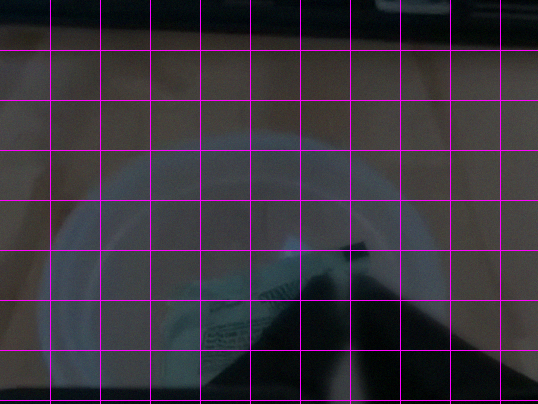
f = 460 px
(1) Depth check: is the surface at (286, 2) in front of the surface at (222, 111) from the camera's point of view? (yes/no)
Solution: No
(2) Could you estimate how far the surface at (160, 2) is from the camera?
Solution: About 27.7 cm.
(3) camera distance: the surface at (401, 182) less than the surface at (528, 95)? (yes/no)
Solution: Yes
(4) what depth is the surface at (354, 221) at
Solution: Around 18.0 cm.
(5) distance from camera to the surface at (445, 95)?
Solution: That's 25.3 cm.
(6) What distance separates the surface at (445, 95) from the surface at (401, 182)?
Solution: Roughly 7.8 cm in a straight line.
